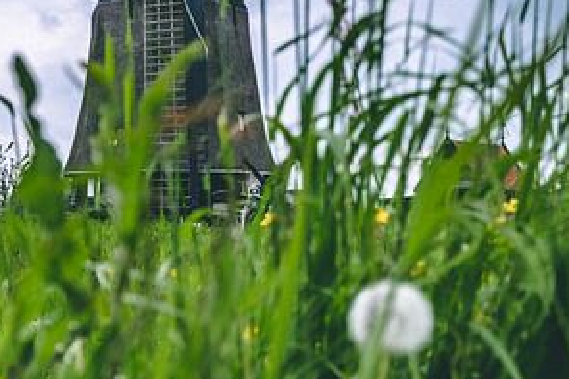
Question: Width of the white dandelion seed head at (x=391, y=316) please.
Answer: 4.7 cm

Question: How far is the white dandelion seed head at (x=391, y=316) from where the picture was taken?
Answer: 79.6 cm

